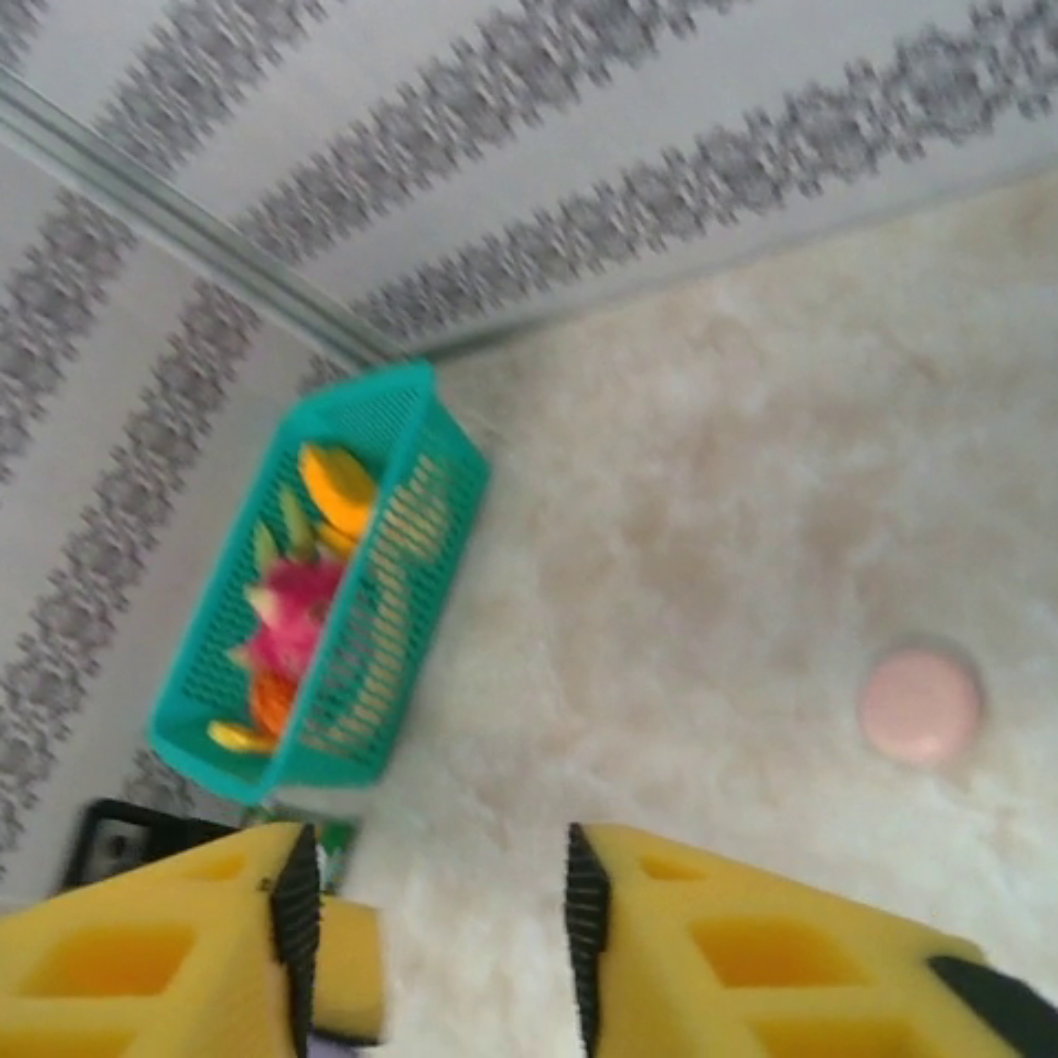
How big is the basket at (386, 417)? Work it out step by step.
True size ≈ 34.4 cm
Edge pixels: (242, 802), (428, 366)
Apparent size = √((428 - 242)² + (802 - 366)²) = 474 px
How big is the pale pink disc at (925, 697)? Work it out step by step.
True size ≈ 4.8 cm
Edge pixels: (896, 757), (946, 656)
Apparent size = √((946 - 896)² + (757 - 656)²) = 113 px
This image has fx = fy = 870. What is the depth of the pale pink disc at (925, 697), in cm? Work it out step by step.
Distance from the camera = focal length · true size / apparent size = 870 · 4.8 / 113 = 37.0 cm
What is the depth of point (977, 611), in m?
0.38
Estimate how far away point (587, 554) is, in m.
0.59
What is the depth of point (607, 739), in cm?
50.9
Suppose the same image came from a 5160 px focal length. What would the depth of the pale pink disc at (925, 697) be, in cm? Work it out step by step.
Distance from the camera = focal length · true size / apparent size = 5160 · 4.8 / 113 = 219.2 cm
